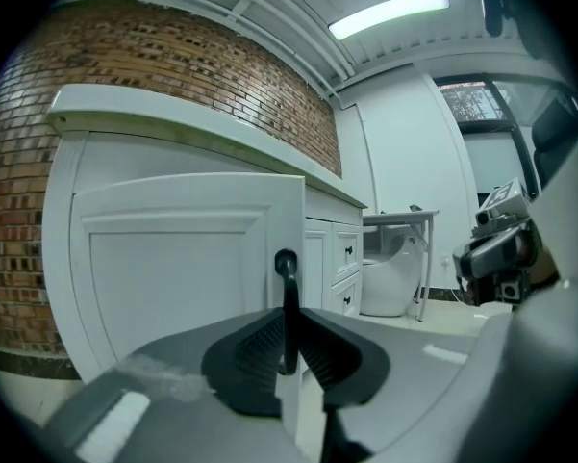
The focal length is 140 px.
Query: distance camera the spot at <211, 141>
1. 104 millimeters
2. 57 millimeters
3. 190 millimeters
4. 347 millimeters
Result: 3
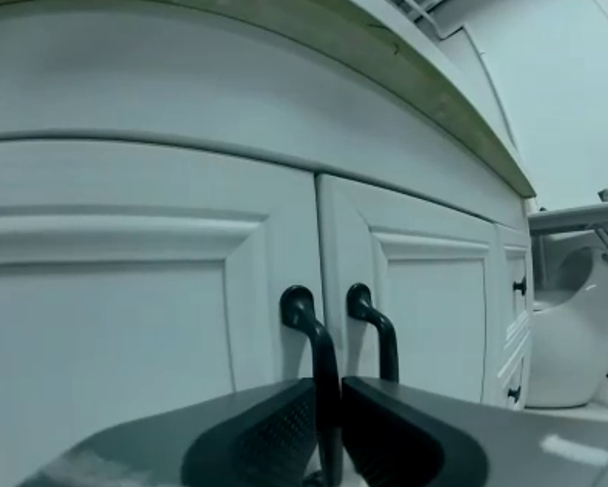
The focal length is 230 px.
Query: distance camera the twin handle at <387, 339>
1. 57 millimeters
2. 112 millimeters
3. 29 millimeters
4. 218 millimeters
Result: 2
